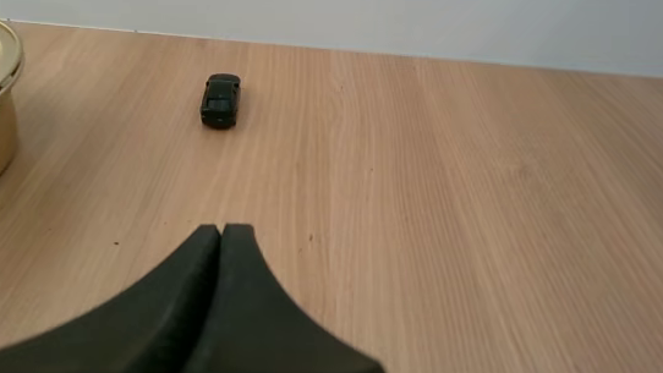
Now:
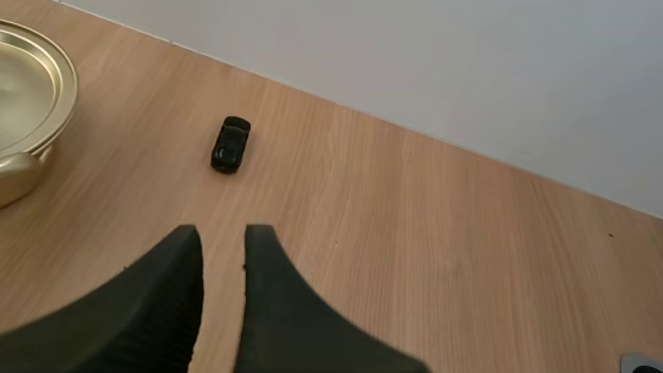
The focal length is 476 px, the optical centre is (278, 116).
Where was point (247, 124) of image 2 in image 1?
[236, 78]
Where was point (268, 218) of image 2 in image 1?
[283, 161]
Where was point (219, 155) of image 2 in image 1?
[210, 107]
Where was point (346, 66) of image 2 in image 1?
[330, 0]
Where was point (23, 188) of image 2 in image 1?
out of view
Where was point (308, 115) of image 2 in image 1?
[303, 64]
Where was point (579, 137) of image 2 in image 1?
[606, 8]
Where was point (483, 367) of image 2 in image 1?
[599, 261]
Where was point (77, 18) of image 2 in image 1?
[29, 30]
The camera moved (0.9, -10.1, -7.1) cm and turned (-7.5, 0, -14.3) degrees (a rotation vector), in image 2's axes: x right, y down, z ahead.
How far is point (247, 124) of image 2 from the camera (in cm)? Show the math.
Same point in image 1: (236, 78)
Lens distortion: small
Without the rotation = (236, 78) rotated by (7.5, 0, 14.3) degrees = (254, 5)
Parallax in y = 5 − 124 = -119 px
Pixels from centre = 5 − 116 = -111 px
Depth = (focal length × move down − pixels from centre × move ahead) ÷ parallax = (476 × (-10.1) − (-111) × (-7.1)) ÷ (-119) = (-4807.6 − 788.1) ÷ (-119) = -5595.7 ÷ (-119) = 47.0 cm
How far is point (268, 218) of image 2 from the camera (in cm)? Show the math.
Same point in image 1: (283, 161)
Lens distortion: small
Without the rotation = (283, 161) rotated by (7.5, 0, 14.3) degrees = (279, 99)
Parallax in y = 99 − 218 = -119 px
Pixels from centre = 99 − 116 = -17 px
Depth = (focal length × move down − pixels from centre × move ahead) ÷ parallax = (476 × (-10.1) − (-17) × (-7.1)) ÷ (-119) = (-4807.6 − 120.7) ÷ (-119) = -4928.3 ÷ (-119) = 41.4 cm
